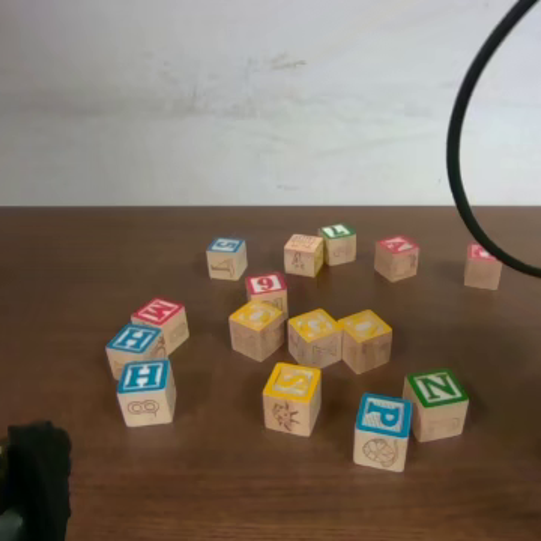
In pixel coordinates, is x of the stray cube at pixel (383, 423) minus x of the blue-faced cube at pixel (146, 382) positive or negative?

positive

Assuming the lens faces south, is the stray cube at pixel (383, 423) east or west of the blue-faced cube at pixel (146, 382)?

west

